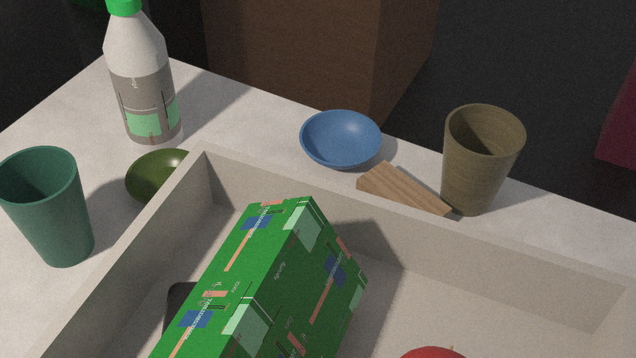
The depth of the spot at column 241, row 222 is 46.5 cm.
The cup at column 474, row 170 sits 52.9 cm from the camera.
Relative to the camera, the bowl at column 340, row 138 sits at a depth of 65.3 cm.
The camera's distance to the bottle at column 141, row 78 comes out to 56.3 cm.
